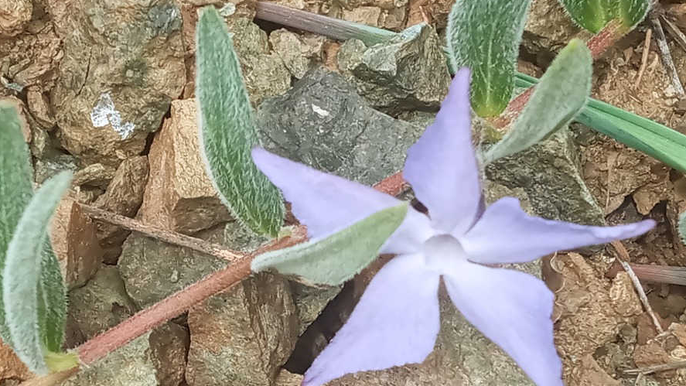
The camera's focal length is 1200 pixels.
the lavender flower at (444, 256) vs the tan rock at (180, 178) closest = lavender flower
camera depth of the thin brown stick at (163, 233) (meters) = 0.149
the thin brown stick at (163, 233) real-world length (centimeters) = 2.1
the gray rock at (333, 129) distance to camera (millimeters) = 155
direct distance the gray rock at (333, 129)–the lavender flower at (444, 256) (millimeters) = 40
